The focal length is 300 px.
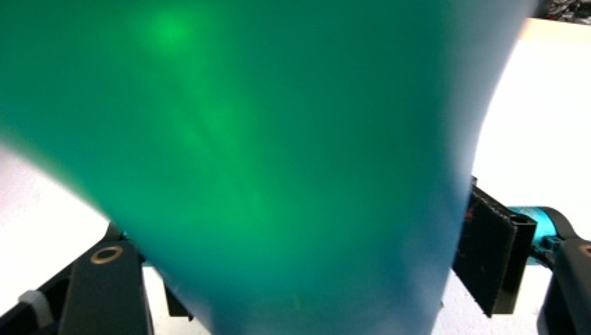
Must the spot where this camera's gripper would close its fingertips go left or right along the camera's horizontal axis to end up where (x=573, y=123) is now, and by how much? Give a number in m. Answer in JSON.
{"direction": "right", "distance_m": 0.171}

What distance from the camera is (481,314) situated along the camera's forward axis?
131 millimetres

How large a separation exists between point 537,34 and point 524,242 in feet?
0.947

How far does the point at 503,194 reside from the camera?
16.8 centimetres

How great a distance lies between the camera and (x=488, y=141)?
0.196 m

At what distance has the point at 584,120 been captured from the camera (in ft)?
0.636

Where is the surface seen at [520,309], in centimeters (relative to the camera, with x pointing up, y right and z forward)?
(-6.1, 9.7, 13.0)

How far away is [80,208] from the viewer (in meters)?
0.218

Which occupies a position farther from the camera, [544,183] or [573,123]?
[573,123]

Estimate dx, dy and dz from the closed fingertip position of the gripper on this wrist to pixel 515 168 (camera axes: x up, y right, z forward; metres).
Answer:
(0.006, 0.121, 0.066)

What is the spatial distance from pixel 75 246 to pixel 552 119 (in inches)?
12.75

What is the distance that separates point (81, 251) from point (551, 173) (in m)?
0.287

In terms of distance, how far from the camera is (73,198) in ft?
0.743

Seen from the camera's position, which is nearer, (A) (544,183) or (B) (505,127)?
(A) (544,183)

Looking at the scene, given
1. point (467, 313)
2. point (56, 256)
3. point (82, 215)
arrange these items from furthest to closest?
point (82, 215), point (56, 256), point (467, 313)

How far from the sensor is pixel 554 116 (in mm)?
201

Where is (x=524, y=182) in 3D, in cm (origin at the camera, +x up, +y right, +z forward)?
(-0.9, 13.1, 17.1)

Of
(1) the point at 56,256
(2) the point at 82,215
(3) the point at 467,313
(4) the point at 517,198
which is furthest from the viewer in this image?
(2) the point at 82,215

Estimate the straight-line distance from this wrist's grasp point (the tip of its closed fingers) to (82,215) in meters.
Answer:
0.190

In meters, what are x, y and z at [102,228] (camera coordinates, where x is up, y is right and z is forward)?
(-0.041, -0.129, 0.202)

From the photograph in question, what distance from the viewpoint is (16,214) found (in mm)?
226

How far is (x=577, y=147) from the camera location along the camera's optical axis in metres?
0.181

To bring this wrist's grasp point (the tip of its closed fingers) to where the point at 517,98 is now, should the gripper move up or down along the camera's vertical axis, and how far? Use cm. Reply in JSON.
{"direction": "up", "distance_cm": 5.7}

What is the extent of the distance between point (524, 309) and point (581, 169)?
0.316 ft

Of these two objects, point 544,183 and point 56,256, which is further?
point 56,256

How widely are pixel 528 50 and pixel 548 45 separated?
18 mm

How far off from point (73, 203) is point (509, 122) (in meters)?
0.316
